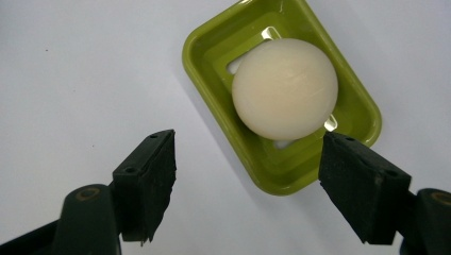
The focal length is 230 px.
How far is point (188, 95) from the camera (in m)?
0.191
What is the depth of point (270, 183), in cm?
15.1
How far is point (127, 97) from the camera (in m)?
0.196
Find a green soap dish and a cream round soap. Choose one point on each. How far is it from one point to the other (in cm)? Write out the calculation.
Green soap dish: at (213, 48), depth ≈ 17.4 cm
Cream round soap: at (284, 87), depth ≈ 13.8 cm
Offset in the image plane ≈ 5.7 cm
Depth offset = 17.4 - 13.8 = 3.6 cm
Total distance = √(offset in the image plane² + depth offset²) = √(5.7² + 3.6²) = 6.7 cm
